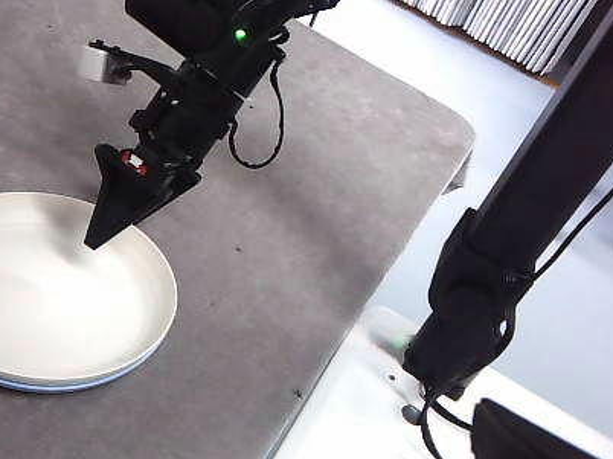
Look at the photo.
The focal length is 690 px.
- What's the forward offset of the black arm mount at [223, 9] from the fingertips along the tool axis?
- 41.9 centimeters
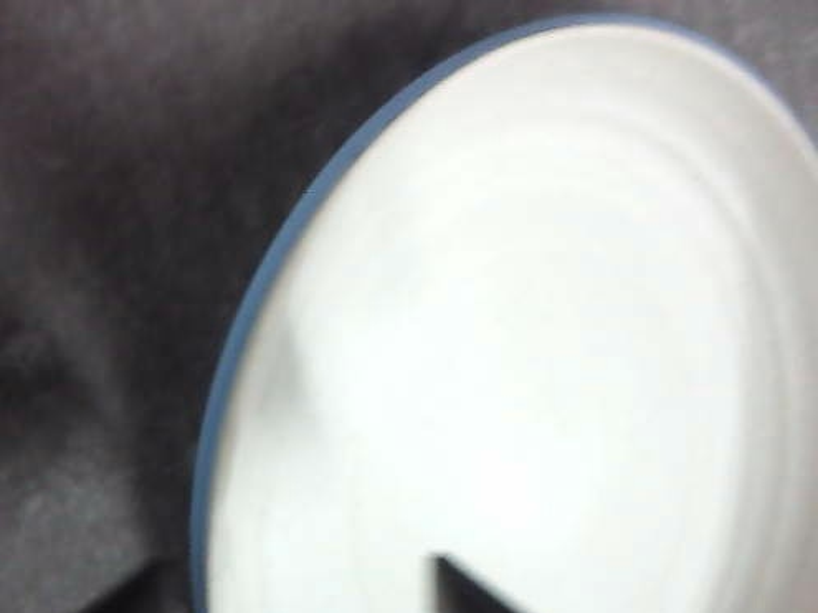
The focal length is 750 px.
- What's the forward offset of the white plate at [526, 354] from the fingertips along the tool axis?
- 7.4 centimeters
